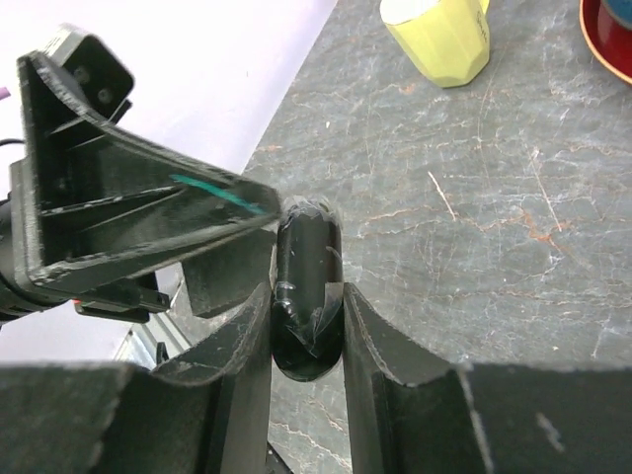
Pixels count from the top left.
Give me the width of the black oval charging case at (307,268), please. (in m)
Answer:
roughly 0.022 m
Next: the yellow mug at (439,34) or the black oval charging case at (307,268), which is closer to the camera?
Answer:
the black oval charging case
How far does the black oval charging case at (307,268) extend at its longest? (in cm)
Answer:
roughly 6.4 cm
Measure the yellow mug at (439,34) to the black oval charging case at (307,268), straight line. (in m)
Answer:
roughly 0.327 m
